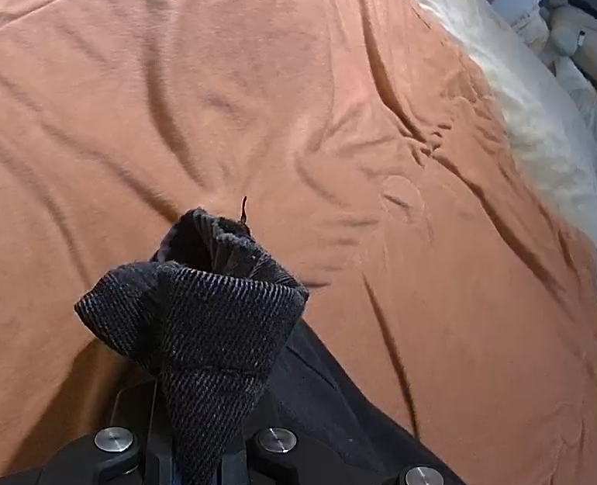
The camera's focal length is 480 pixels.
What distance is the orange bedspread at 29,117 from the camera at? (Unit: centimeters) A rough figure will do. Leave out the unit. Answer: 27
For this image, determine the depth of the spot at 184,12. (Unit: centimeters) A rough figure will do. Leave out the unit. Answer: 33
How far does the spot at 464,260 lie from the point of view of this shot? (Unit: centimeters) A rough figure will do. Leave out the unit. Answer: 50
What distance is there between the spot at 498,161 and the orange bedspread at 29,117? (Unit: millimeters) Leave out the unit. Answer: 642
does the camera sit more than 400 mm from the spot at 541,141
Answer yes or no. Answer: Yes.
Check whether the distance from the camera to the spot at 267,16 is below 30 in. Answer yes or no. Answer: Yes.
